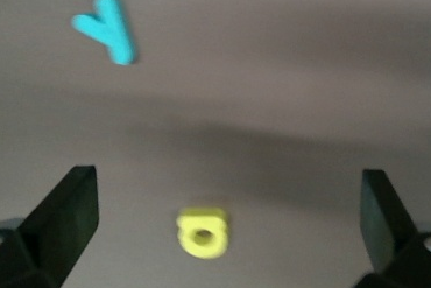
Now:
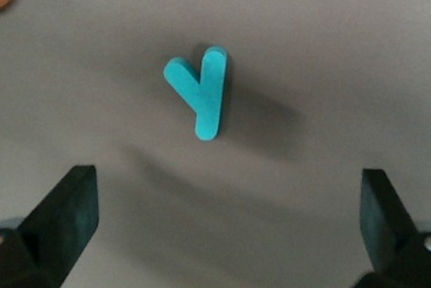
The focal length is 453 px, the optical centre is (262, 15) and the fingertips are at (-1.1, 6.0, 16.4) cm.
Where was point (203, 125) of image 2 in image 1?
[117, 53]
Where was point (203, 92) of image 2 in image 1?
[108, 29]
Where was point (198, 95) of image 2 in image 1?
[105, 32]
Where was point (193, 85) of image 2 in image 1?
[99, 26]
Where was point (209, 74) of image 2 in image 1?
[108, 14]
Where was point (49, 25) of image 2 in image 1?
out of view
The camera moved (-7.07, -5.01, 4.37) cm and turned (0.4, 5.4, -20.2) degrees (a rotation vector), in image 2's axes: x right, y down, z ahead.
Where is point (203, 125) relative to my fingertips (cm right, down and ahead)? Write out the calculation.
Same point in image 1: (117, 53)
Lens distortion: small
Corrected for the turn = (117, 53) rotated by (-0.4, -5.4, 20.2) degrees = (64, -4)
Shift in x = 64 - 203 = -139 px
Pixels from centre = 64 - 262 = -198 px
Depth = (focal length · move right - pixels from centre · move ahead) / shift = (453 · (-7.07) - (-198) · 4.37) / (-139) = (-3202.71 - (-865.26)) / (-139) = -2337.45 / (-139) = 16.8 cm
Right of the camera = (x - centre x) · depth / focal length = (203 - 262) · 16.8 / 453 = -2.2 cm
Down from the camera = (y - centre y) · depth / focal length = (125 - 15) · 16.8 / 453 = 4.1 cm
Offset = (right, down, depth) - fingertips = (-2.2, 4.1, 16.8) - (-1.1, 6.0, 16.4) = (-1.1, -1.9, 0.4) cm
Between the fingers? no
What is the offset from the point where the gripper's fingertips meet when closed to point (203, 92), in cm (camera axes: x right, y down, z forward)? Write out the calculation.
Same point in image 1: (108, 29)
Lens distortion: small
Corrected for the turn = (108, 29) rotated by (-0.4, -5.4, 20.2) degrees = (64, -31)
Shift in x = 64 - 203 = -139 px
Pixels from centre = 64 - 262 = -198 px
Depth = (focal length · move right - pixels from centre · move ahead) / shift = (453 · (-7.07) - (-198) · 4.37) / (-139) = (-3202.71 - (-865.26)) / (-139) = -2337.45 / (-139) = 16.8 cm
Right of the camera = (x - centre x) · depth / focal length = (203 - 262) · 16.8 / 453 = -2.2 cm
Down from the camera = (y - centre y) · depth / focal length = (92 - 15) · 16.8 / 453 = 2.9 cm
Offset = (right, down, depth) - fingertips = (-2.2, 2.9, 16.8) - (-1.1, 6.0, 16.4) = (-1.1, -3.1, 0.4) cm
Between the fingers? no
